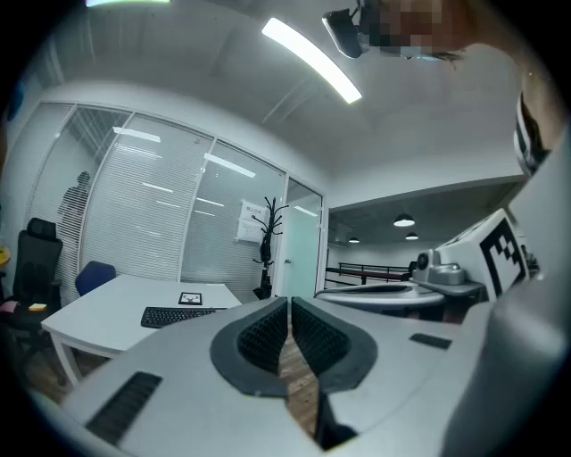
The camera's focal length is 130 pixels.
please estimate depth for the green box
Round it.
I don't see the green box anywhere in the frame.
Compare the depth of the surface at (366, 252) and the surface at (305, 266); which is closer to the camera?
The surface at (305, 266).
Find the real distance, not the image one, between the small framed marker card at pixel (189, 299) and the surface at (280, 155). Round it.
About 2.1 m.
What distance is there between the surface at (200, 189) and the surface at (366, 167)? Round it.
About 2.5 m.
